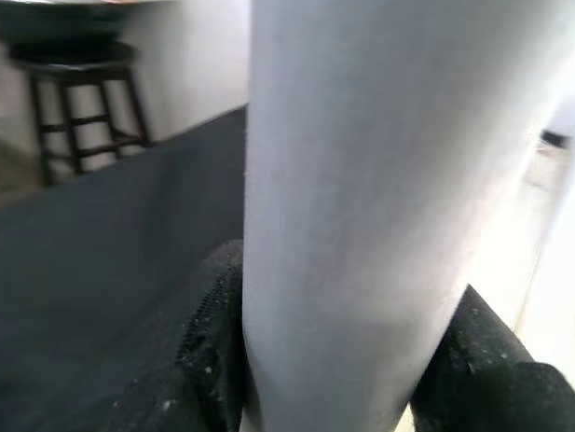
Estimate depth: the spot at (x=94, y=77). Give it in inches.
31.8 inches
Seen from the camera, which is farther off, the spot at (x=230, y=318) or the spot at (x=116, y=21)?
The spot at (x=116, y=21)
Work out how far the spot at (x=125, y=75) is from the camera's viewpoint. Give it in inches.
35.1 inches
